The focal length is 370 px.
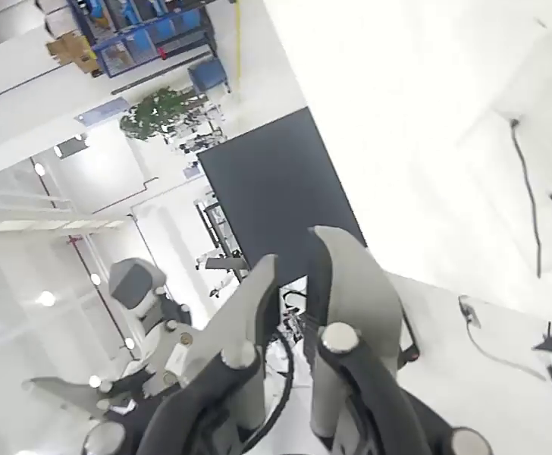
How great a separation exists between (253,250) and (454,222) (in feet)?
4.535

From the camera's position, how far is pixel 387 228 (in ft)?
1.702

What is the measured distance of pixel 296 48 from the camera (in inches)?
21.78

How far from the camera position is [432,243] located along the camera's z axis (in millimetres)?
410

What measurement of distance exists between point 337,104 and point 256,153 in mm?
1195

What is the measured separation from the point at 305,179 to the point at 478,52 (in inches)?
57.01

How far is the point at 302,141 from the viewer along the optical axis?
5.503 feet

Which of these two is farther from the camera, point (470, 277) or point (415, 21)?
point (470, 277)

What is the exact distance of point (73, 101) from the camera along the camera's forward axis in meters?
5.342

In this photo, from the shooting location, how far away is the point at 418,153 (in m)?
0.366

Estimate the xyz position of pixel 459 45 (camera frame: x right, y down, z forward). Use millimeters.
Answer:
(129, -128, 258)

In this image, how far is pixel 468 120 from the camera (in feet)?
0.920

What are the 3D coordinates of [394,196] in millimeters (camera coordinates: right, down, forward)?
(150, -41, 456)

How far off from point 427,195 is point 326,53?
22.5cm

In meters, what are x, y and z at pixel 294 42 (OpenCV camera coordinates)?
(0.030, -0.274, 0.549)

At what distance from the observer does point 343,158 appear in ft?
1.849

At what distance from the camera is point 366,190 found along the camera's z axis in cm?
53.2

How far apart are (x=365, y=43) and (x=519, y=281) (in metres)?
0.266

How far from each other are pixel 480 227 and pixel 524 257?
4.9 cm
